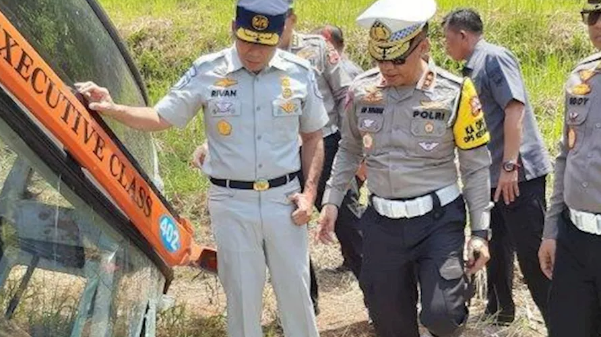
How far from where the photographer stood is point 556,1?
9825 millimetres

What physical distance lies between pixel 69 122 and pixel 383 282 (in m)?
1.46

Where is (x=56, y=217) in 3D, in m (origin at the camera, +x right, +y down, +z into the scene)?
(-0.63, 0.13, 2.50)

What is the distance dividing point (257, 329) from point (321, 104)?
91cm

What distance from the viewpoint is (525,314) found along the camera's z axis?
15.9 ft

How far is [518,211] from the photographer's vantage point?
175 inches

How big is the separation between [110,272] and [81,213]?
0.93ft

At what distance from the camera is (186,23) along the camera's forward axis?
35.0ft

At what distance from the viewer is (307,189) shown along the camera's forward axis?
379 cm

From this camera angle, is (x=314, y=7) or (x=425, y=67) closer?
(x=425, y=67)

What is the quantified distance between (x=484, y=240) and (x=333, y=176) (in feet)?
2.19

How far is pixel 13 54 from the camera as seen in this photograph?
2.18 m

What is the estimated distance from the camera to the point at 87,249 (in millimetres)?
2658

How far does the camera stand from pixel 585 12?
2.85 metres

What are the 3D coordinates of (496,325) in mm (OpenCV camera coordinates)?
(943, 758, 4696)

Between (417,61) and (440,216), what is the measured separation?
549 mm

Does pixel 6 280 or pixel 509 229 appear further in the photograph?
pixel 509 229

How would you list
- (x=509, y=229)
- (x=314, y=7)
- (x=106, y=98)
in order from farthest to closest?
(x=314, y=7) > (x=509, y=229) > (x=106, y=98)

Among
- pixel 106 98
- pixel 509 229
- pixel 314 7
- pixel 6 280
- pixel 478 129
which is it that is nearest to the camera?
pixel 6 280

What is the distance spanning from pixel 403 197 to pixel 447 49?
4.97ft

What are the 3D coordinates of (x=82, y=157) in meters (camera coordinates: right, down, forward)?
(-0.55, -0.03, 2.44)

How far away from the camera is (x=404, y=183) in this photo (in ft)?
11.2
